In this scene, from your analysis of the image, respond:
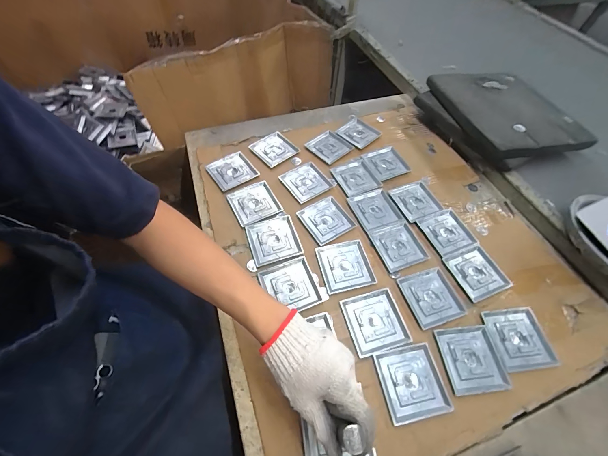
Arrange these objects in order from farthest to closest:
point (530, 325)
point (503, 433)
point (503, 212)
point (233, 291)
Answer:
point (503, 212) → point (530, 325) → point (503, 433) → point (233, 291)

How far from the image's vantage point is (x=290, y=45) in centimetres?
73.2

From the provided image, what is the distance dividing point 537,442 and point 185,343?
52.7 centimetres

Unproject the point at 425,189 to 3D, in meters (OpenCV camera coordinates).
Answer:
(0.272, -0.086, 0.585)

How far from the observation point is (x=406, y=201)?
0.567 m

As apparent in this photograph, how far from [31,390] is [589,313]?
0.748 m

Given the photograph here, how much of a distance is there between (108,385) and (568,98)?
7.069 feet

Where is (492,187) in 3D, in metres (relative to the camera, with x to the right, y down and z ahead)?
(0.430, -0.092, 0.598)

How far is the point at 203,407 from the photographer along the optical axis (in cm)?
39.3

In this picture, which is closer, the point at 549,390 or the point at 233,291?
the point at 233,291

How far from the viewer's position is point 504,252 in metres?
0.515

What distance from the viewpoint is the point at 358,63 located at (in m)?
1.073

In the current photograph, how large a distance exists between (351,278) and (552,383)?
33.2 cm

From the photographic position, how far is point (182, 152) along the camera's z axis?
0.605 metres

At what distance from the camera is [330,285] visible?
0.460 m

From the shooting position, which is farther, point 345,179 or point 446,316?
point 345,179

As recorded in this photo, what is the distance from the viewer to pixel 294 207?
0.543 metres

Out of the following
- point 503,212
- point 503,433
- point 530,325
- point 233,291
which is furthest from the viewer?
point 503,212

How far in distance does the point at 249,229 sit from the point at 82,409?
0.324m

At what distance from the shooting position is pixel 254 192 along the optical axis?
56.6cm

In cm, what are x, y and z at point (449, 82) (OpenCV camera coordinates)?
(36.8, -36.9, 66.4)

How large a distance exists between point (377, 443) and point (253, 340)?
0.703 feet

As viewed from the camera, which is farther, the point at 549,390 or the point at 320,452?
the point at 549,390
